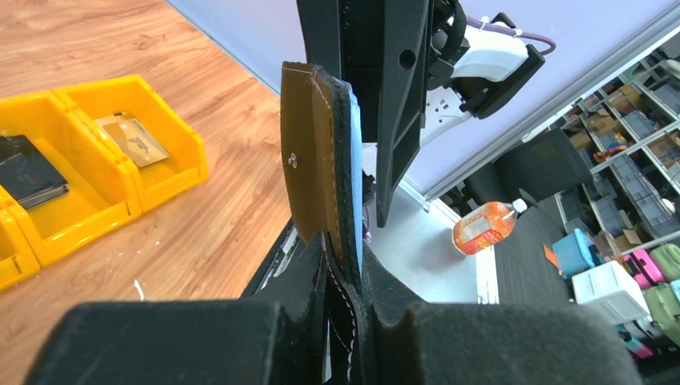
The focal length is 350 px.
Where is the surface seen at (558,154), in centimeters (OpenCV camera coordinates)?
(152.9, -30.0, 247.2)

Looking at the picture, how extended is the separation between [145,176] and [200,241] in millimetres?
130

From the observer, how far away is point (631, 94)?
16.054 feet

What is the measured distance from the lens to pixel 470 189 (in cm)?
238.7

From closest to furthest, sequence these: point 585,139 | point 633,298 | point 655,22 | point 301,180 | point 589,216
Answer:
point 301,180, point 655,22, point 633,298, point 589,216, point 585,139

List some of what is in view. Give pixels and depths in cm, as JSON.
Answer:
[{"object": "holder", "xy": [309, 168], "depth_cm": 14.1}, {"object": "tan card", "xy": [132, 139], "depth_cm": 52.5}, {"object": "black card", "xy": [28, 172], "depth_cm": 40.5}]

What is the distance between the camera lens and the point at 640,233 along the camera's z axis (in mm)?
3987

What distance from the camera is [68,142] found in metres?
0.440

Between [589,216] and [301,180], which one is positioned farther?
[589,216]

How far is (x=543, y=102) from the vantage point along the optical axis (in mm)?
767

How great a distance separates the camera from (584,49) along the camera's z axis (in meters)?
0.689

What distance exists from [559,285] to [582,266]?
370 millimetres

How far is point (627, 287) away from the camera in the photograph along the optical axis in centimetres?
317.1

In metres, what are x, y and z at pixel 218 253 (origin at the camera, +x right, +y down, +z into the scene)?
(-0.193, 0.087, 0.523)

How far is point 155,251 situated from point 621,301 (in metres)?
3.929

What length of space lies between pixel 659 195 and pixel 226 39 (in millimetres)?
5068

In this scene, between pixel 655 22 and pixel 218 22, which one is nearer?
pixel 655 22

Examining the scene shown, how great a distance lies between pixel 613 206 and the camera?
4273mm
